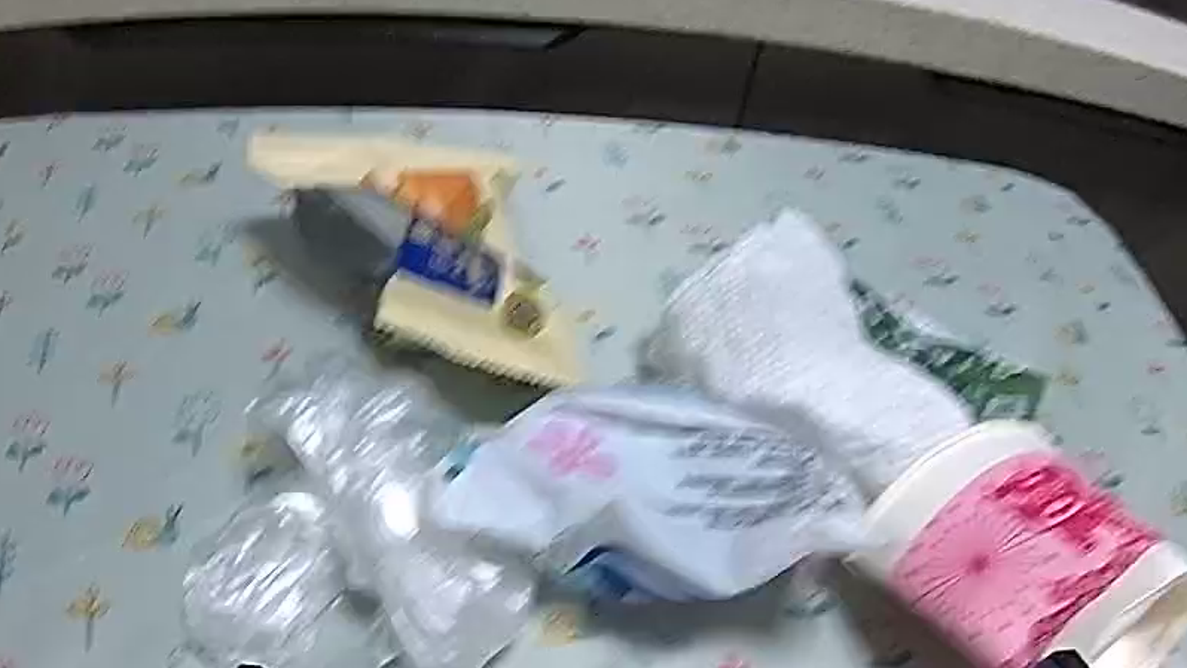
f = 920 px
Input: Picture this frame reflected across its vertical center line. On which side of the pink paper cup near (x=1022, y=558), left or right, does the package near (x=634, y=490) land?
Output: right
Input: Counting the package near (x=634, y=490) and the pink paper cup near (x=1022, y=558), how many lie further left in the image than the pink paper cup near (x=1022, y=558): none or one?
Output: one
